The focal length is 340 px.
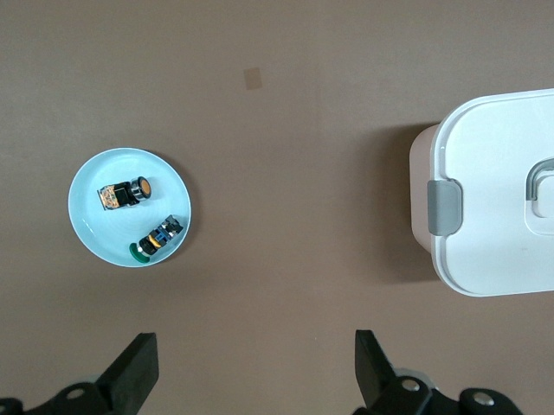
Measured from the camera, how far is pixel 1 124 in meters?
0.503

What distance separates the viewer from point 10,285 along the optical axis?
544mm

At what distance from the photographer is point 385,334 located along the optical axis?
0.575 metres

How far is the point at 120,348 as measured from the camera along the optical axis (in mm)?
568

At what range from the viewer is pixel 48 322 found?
21.92 inches

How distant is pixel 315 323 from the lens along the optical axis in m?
0.569

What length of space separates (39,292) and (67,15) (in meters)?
0.431

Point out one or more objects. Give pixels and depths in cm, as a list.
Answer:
- orange switch (124, 192): 49.0 cm

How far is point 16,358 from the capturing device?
0.565 metres

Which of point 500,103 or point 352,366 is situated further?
point 352,366

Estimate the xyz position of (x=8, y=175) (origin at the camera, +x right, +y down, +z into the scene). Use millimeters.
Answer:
(-421, -55, 515)

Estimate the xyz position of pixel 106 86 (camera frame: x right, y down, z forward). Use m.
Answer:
(-0.260, -0.186, 0.498)

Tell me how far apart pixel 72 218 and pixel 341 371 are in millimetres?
511

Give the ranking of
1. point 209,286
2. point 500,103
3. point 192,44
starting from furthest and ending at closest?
point 209,286 > point 192,44 > point 500,103

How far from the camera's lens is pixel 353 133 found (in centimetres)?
51.8

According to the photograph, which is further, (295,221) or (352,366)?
(352,366)

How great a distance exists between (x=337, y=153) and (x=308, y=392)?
1.377 feet

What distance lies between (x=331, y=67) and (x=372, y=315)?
0.407 metres
